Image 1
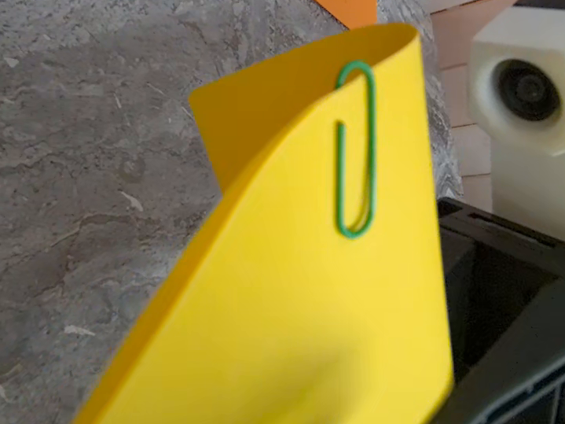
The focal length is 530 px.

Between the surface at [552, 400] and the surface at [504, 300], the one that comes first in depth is the surface at [552, 400].
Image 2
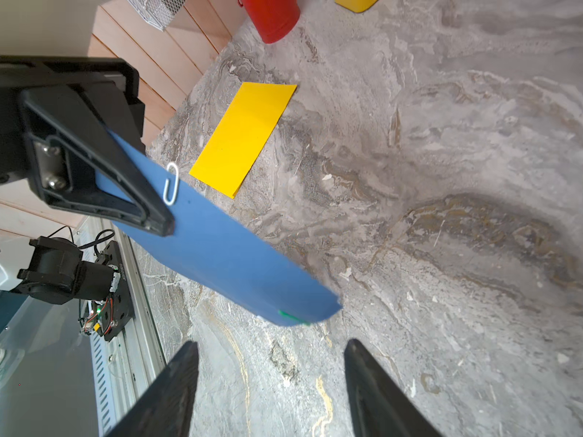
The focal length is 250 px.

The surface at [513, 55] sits 271 mm from the camera.
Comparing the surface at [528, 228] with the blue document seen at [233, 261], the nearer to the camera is the blue document seen at [233, 261].
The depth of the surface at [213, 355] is 312 mm.
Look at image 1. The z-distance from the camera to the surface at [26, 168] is 204 mm.
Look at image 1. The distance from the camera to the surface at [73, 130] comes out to 218 mm.
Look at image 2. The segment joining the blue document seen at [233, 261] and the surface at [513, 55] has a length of 349 mm.
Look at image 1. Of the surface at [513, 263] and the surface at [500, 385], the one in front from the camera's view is the surface at [500, 385].
